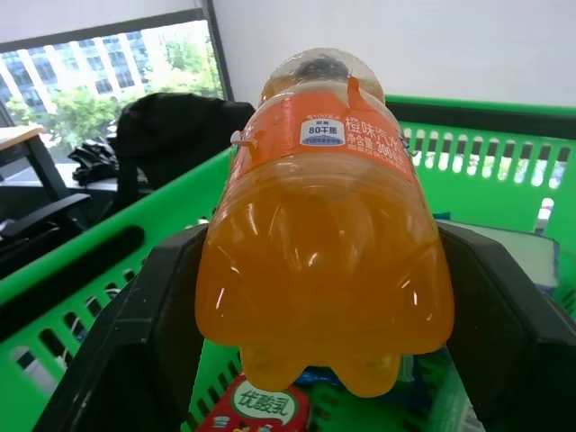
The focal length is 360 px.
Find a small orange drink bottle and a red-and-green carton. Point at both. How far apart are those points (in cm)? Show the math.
Small orange drink bottle: pixel (324, 243), depth ≈ 7.2 cm
Red-and-green carton: pixel (256, 409), depth ≈ 25.7 cm
Offset in the image plane ≈ 13.9 cm
Depth offset = 25.7 - 7.2 = 18.5 cm
Total distance = √(offset in the image plane² + depth offset²) = √(13.9² + 18.5²) = 23.1 cm
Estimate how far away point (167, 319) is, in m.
0.065
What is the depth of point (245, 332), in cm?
7.8
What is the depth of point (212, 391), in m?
0.278
